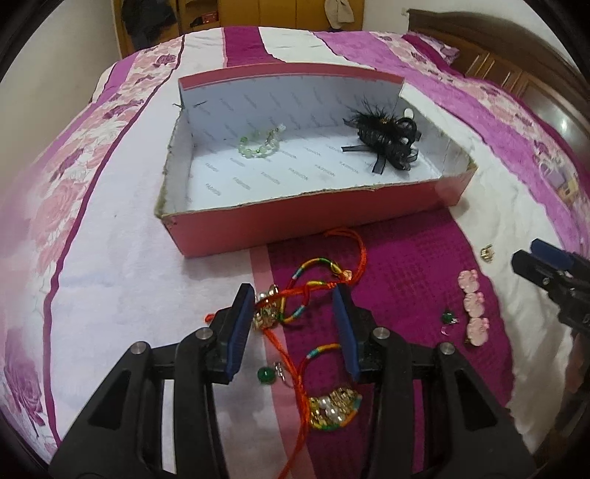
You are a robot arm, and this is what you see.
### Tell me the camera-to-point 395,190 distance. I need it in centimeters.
I'd estimate 13.9 cm.

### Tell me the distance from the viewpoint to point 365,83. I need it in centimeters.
Somewhere near 22.0 cm.

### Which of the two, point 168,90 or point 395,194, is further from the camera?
It would be point 168,90.

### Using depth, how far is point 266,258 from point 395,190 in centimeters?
roughly 9.9 cm

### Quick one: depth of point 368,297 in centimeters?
The camera is 13.5 cm from point 368,297.

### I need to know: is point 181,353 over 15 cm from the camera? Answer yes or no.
No.

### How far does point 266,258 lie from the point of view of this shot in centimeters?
Its depth is about 15.1 cm.

